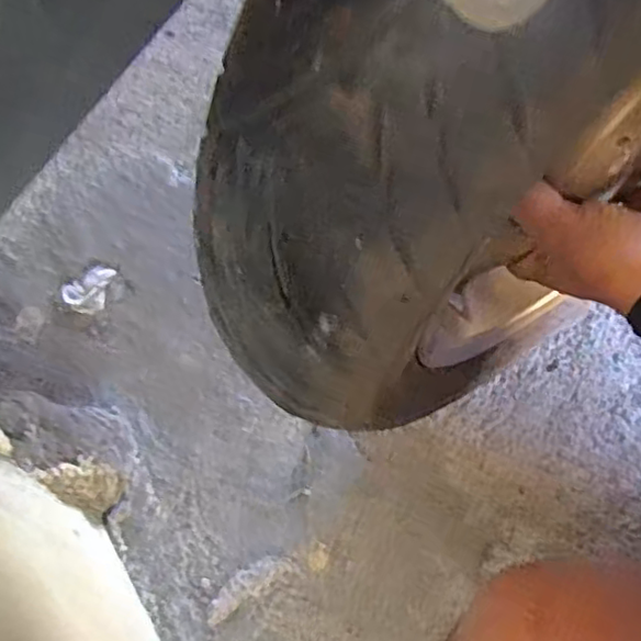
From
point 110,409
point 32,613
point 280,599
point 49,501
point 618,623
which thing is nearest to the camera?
point 618,623

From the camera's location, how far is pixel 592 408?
2.071 feet

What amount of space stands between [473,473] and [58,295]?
0.447 m

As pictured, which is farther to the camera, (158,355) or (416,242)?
(158,355)

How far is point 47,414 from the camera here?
515 millimetres

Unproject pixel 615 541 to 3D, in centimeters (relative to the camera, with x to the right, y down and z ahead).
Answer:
(25.3, 19.0, 58.3)

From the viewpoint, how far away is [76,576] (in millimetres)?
434

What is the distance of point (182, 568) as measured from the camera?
58.6 centimetres

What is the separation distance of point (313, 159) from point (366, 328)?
0.239ft

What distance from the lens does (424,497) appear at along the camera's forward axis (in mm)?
605

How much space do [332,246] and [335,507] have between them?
416 millimetres

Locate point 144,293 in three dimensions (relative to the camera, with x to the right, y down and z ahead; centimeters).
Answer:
(-18.0, -2.8, 69.6)

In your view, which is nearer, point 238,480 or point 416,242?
point 416,242

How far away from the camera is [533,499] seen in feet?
1.974

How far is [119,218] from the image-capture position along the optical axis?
29.02 inches

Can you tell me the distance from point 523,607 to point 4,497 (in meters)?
0.301

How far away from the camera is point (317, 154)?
8.49 inches

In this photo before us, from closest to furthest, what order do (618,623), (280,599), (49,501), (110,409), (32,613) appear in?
(618,623), (32,613), (49,501), (280,599), (110,409)

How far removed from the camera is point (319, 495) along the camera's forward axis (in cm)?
60.7

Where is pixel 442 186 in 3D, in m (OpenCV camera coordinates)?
(0.037, -0.041, 0.208)

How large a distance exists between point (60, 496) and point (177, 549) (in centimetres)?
12.9

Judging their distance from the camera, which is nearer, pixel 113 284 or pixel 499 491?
pixel 499 491

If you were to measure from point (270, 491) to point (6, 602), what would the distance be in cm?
31.0
